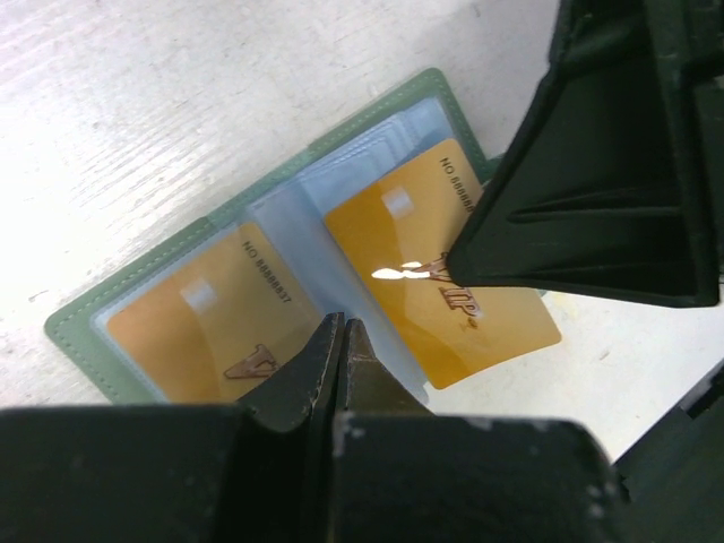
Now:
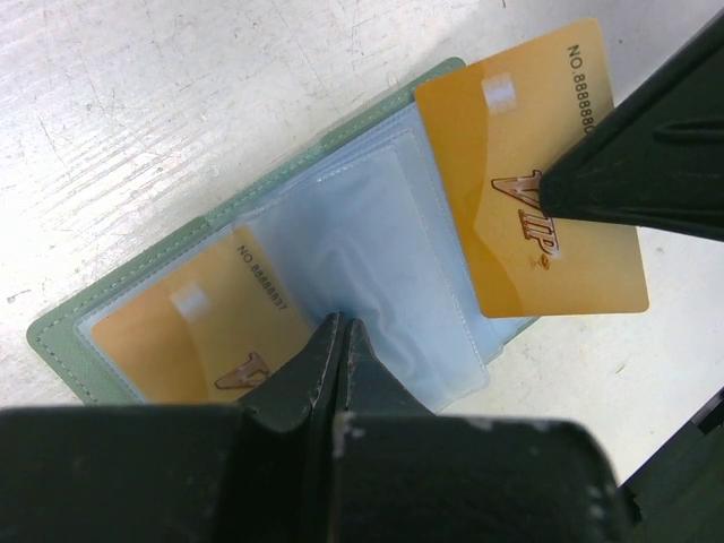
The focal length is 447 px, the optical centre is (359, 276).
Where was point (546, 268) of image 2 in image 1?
moved
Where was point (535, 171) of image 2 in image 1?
moved
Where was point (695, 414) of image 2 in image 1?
[680, 400]
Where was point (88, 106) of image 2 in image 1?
[95, 125]
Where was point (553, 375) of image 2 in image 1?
[537, 362]
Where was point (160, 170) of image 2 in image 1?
[161, 180]
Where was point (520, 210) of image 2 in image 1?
moved
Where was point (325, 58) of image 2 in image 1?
[309, 72]
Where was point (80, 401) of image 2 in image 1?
[96, 388]
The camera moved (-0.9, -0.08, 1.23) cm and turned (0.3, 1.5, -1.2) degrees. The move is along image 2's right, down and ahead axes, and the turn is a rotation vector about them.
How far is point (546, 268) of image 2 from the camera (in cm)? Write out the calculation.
Same point in image 1: it moved, so can't triangulate
Depth ≈ 14.2 cm
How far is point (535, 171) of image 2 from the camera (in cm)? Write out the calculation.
Same point in image 1: it moved, so can't triangulate
Depth ≈ 13.0 cm
